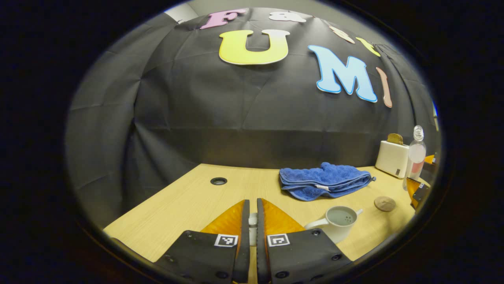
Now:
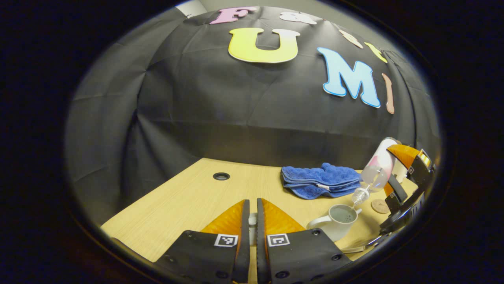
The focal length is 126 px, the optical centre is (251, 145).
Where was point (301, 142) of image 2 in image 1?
[298, 143]
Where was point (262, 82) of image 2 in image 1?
[255, 84]
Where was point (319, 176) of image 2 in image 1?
[318, 177]
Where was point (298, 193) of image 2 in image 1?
[296, 194]
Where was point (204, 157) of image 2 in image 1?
[202, 163]
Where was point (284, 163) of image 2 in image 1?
[282, 165]
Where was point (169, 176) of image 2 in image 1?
[168, 182]
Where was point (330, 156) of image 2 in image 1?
[329, 155]
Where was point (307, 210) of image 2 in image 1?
[306, 211]
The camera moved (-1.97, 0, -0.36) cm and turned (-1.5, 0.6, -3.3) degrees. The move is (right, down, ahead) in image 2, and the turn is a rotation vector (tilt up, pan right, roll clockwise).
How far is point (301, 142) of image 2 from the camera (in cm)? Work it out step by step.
In image 1: (298, 143)
Lens distortion: small
Without the rotation = (298, 143) rotated by (1.5, -0.6, 3.3) degrees = (297, 142)
Disparity in x = 297 − 301 = -4 px, too small to triangulate
Depth ≈ 48.7 cm
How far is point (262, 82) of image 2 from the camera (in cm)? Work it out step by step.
In image 1: (255, 84)
Lens distortion: too large to triangulate
Depth ≈ 44.7 cm
